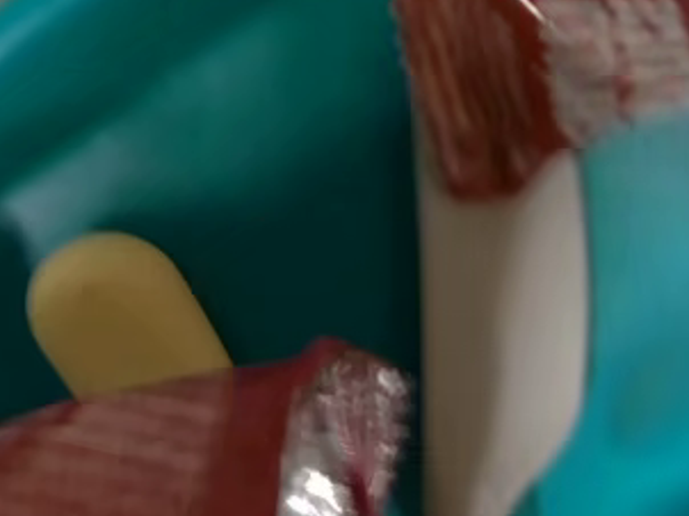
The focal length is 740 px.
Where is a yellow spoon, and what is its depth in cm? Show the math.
Pixel: (124, 318)
Edges: (71, 240), (152, 383)
Size in the image = sqrt((152 - 71)^2 + (383 - 240)^2) = 164 px
Actual size: about 2.3 cm
Depth = focal length * actual size / size in the image = 740 * 2.3 / 164 = 10.4 cm
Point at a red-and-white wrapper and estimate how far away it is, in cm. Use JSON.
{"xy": [49, 503], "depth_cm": 9.5}
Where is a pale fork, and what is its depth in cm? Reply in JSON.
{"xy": [505, 341], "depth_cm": 9.8}
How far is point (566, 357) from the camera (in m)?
0.101
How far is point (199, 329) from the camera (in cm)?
10.6
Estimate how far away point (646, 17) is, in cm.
6.5
